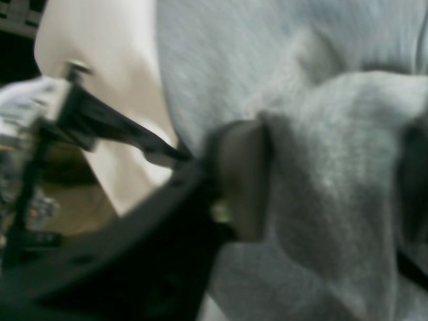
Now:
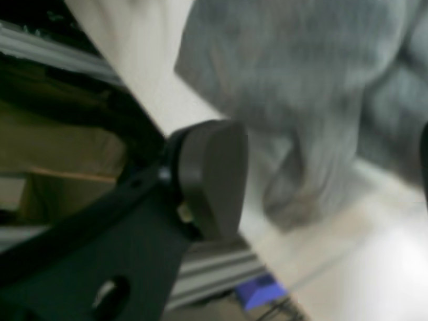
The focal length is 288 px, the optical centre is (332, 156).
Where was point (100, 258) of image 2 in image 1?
on the gripper
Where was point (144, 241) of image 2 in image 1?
on the gripper
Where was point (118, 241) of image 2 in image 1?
on the gripper
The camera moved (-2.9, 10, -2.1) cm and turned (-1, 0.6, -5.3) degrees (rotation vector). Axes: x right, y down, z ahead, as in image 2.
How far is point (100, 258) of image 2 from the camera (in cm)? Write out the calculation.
Match in image 1: it moves with the camera, so can't triangulate
Estimated depth ≈ 5.2 cm
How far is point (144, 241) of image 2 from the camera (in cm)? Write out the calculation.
Match in image 1: it moves with the camera, so can't triangulate
Estimated depth ≈ 6.4 cm
